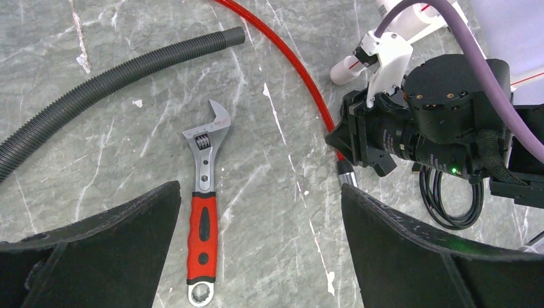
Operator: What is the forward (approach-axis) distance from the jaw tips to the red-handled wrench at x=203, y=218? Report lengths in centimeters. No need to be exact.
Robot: 7 cm
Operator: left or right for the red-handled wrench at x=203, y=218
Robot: left
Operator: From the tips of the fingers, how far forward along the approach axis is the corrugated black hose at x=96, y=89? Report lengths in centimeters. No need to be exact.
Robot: 18 cm
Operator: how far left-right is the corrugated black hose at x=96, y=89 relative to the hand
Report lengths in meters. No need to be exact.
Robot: 0.20 m to the left
